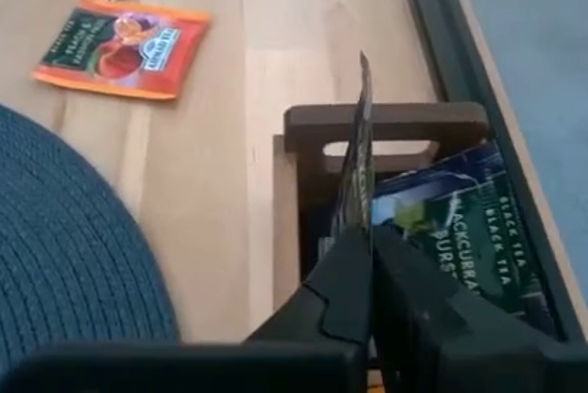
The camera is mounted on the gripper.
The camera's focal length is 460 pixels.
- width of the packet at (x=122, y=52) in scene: 7.6 centimeters
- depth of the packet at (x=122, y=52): 24.5 centimeters
